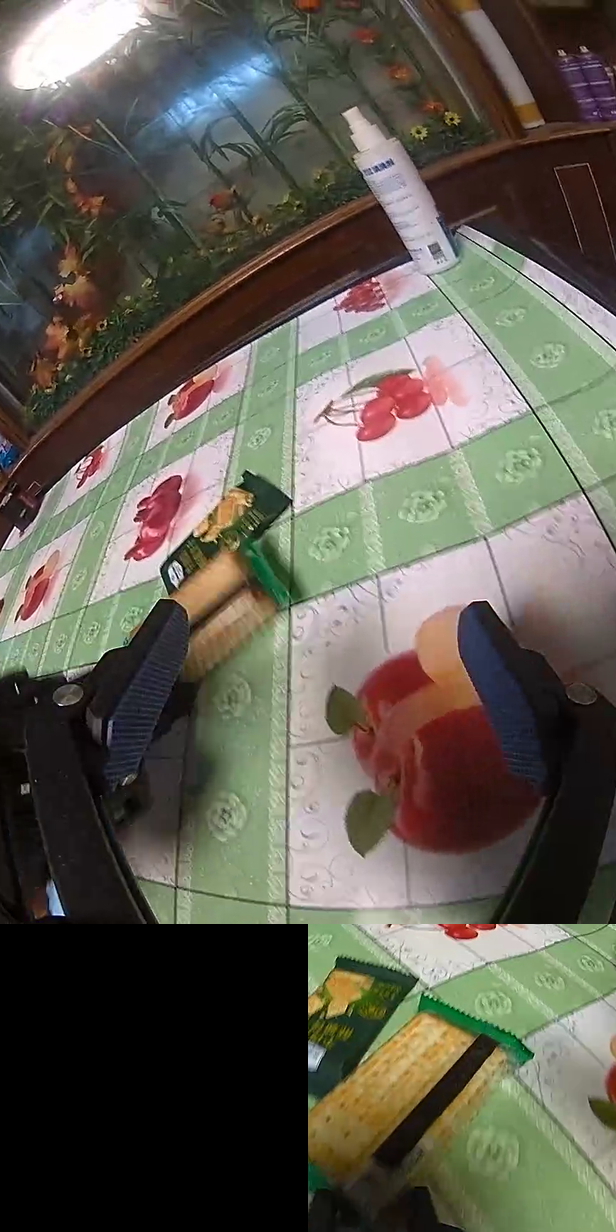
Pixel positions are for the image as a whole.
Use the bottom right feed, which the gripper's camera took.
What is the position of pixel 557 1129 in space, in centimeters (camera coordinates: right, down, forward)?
(4.2, 2.1, 15.2)

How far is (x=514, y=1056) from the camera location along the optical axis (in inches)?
6.54

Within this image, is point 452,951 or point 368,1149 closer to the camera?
point 368,1149

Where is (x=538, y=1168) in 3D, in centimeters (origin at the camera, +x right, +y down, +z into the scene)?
(3.2, 3.5, 13.9)

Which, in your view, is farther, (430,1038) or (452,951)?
(452,951)

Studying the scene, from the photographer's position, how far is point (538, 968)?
225 millimetres

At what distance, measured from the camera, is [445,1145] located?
0.140m

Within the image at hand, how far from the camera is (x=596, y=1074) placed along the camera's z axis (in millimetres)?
173

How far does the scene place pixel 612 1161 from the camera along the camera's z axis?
0.145 metres

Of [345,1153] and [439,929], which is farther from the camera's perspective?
[439,929]

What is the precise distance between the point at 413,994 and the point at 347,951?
0.067 m

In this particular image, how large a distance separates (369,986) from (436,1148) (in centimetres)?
10.2

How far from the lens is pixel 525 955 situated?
0.233 m

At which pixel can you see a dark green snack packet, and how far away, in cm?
(335,1034), 16.3 cm

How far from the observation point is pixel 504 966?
222 millimetres

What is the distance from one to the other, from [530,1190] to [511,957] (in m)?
0.156

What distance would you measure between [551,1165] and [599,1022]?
0.325 ft

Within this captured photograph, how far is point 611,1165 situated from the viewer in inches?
5.63
